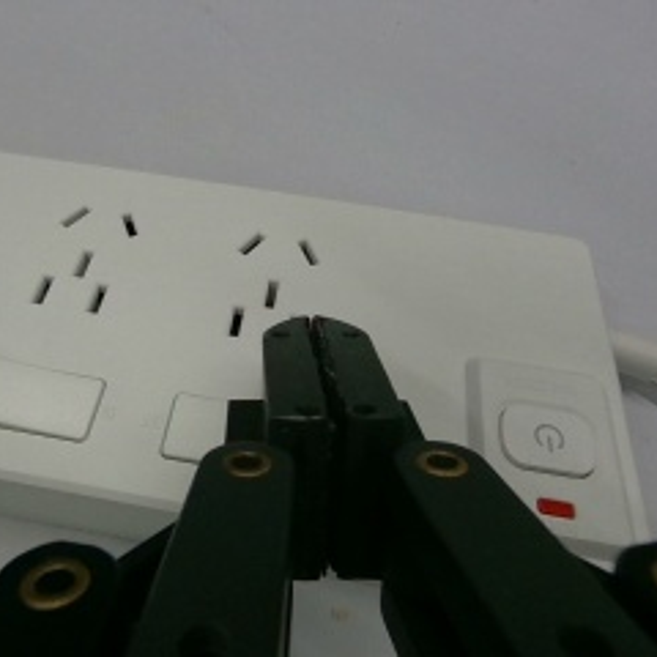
The power button: how wide in inches?
Answer:
0.7 inches
